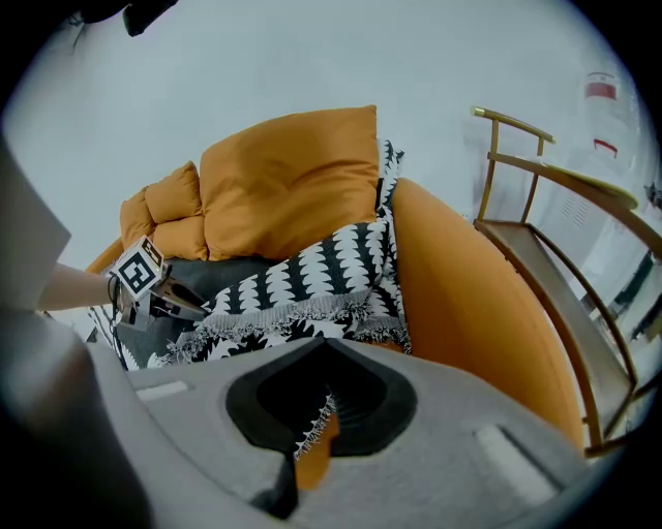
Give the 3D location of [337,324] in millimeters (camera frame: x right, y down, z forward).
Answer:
(12, 90, 211)

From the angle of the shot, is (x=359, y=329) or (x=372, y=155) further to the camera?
(x=372, y=155)

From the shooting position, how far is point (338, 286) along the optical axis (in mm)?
250

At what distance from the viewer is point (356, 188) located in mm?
290

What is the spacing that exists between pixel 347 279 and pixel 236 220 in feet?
1.02

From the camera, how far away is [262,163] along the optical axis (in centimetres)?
29.7

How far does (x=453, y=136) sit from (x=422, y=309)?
0.54 metres

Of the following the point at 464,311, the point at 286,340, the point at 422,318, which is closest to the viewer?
the point at 464,311

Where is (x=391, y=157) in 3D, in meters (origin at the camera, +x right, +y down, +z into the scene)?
(0.166, -0.276, 0.355)

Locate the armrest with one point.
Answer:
[486, 309]

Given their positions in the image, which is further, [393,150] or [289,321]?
[393,150]

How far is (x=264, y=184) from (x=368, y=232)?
25.3 cm

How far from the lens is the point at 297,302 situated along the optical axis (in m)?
0.25

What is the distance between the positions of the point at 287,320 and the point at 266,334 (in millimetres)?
38

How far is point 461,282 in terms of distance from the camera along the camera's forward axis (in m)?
0.12

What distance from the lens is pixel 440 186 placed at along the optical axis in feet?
1.44

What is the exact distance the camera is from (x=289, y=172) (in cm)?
29.9

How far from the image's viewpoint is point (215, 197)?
355 millimetres
